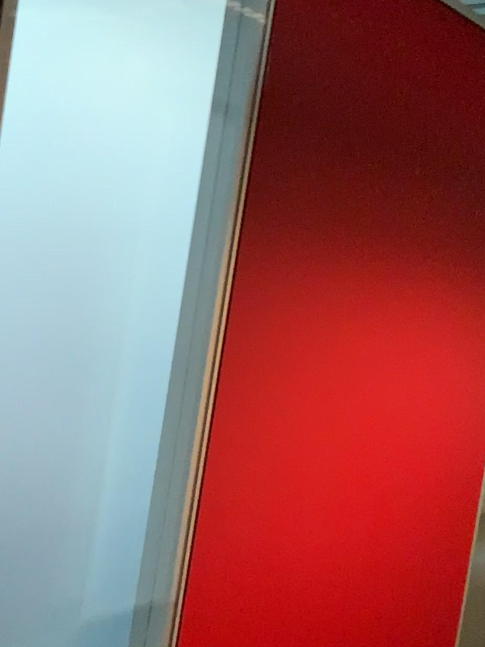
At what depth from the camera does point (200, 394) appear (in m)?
1.39

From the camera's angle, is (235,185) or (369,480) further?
(369,480)

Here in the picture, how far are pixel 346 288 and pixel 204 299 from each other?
0.36m

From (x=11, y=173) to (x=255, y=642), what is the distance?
3.22 ft

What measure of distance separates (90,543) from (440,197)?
1033 millimetres

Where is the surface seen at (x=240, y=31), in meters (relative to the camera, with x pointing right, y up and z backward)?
(0.00, 0.48, -1.36)

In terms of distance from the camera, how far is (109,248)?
51.7 inches

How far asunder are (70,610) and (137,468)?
25 cm

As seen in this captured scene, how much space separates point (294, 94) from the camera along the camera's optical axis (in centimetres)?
143

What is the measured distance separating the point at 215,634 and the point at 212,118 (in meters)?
0.90

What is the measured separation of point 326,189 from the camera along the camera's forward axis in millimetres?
1532

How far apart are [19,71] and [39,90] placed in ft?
0.14

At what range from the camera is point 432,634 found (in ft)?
7.02

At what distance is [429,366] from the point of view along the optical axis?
1.92 metres

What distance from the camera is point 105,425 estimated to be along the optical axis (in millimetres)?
1374

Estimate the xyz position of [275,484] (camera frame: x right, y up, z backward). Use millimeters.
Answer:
(61, -297, -1568)

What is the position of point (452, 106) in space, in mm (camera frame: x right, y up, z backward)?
(457, 472, -1810)

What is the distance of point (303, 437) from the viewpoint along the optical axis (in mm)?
1604

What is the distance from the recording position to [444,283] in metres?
1.91
